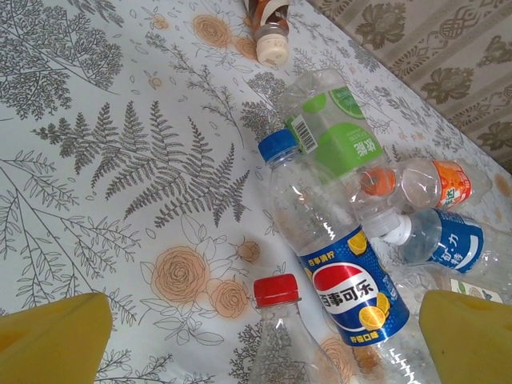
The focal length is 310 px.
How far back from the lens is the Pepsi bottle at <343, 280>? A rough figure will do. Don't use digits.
twenty-two centimetres
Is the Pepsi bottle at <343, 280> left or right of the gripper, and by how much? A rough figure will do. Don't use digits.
six centimetres right
